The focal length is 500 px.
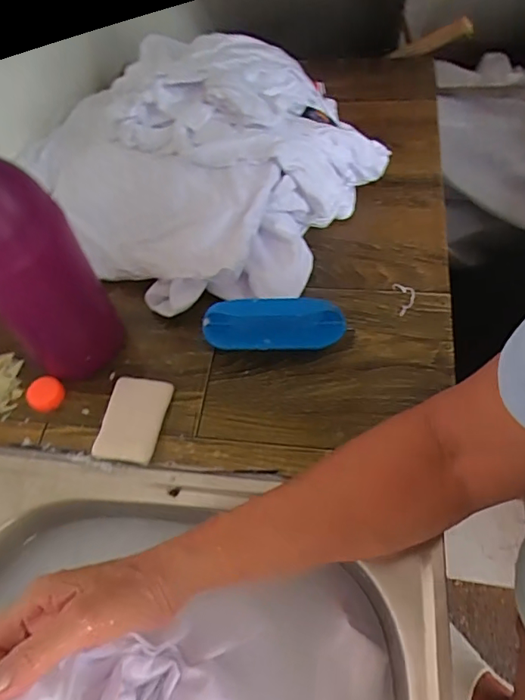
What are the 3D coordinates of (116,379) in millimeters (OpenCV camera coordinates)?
(-137, 28, 473)

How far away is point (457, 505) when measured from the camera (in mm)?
342

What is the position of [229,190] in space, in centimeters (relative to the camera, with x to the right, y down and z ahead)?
(-3.1, -15.1, 48.0)

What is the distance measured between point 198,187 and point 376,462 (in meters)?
0.309

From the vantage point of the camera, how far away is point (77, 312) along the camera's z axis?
43.1 cm

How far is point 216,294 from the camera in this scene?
1.654 feet

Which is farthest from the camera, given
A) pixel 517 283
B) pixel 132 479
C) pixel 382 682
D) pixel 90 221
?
pixel 517 283

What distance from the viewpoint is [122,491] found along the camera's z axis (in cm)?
41.3

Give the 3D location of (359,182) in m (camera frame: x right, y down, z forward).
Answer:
(0.109, -0.188, 0.566)

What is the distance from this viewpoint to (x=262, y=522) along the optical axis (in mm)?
334

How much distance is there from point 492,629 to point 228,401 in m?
0.933

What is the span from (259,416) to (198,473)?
0.232 feet

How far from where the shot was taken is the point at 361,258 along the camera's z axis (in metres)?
0.530

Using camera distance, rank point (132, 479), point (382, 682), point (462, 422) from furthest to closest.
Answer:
point (132, 479)
point (382, 682)
point (462, 422)

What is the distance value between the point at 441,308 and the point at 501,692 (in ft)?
2.766

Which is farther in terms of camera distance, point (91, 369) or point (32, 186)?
point (91, 369)

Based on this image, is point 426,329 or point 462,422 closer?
point 462,422

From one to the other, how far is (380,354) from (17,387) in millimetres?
342

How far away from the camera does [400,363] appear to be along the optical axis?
0.457 m

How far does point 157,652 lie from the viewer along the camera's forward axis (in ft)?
1.209

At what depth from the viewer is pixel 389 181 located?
591mm

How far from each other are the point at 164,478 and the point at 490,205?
89.9 centimetres

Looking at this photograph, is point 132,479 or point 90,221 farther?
point 90,221
